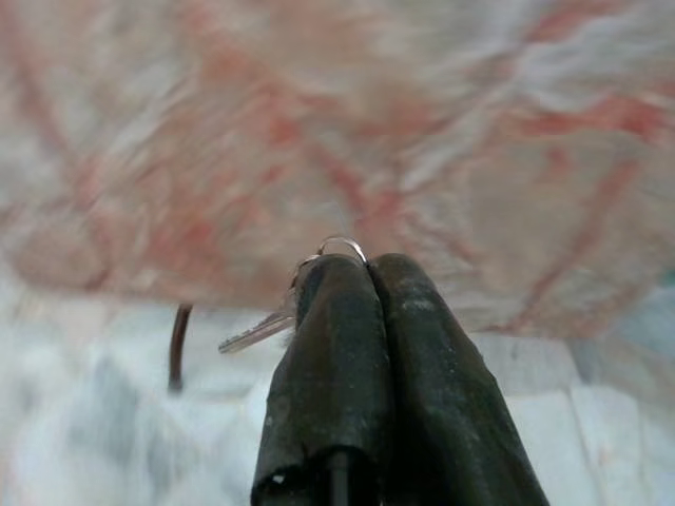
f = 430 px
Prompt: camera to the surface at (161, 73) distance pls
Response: 13.4 inches

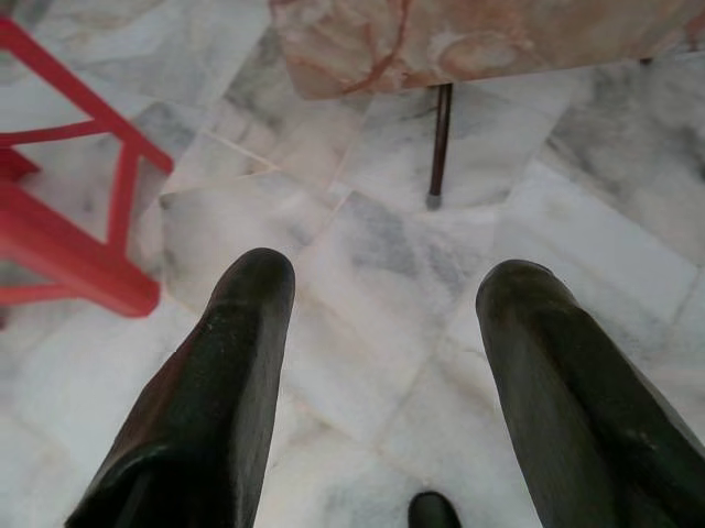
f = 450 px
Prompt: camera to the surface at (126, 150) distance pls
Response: 29.4 inches

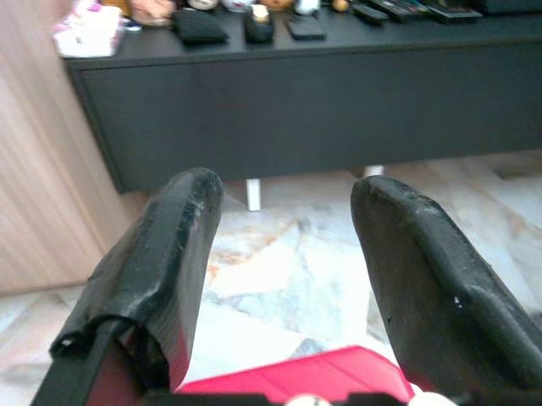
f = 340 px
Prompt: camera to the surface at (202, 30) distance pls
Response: 28.7 inches

